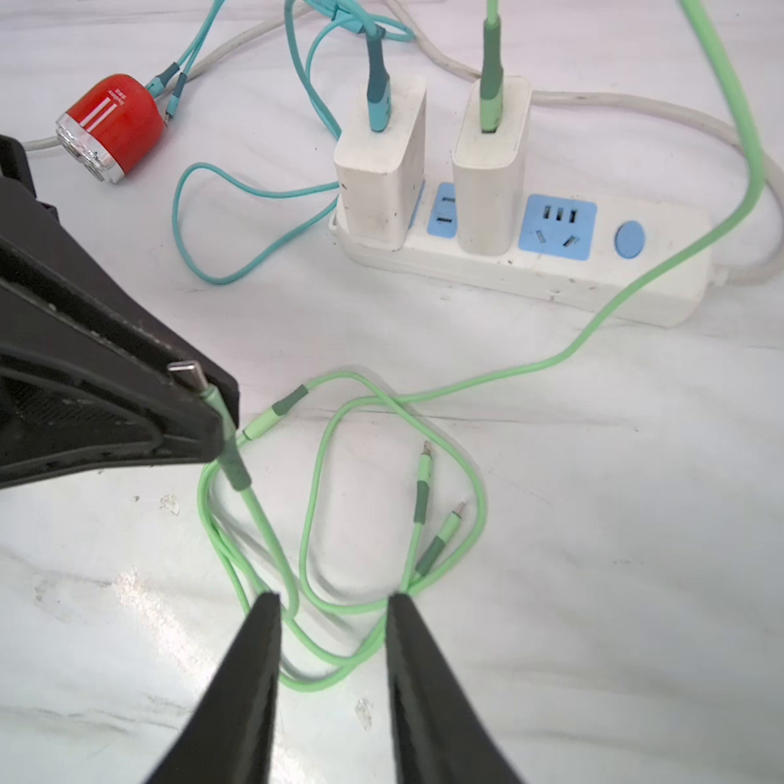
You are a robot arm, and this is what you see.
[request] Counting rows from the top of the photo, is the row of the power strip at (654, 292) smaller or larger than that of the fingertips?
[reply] smaller
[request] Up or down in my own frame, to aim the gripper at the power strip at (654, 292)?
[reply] up
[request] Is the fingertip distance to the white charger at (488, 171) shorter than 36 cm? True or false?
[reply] true
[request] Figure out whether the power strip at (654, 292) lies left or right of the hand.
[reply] right
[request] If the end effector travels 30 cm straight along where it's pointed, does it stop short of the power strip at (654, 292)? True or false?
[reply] false
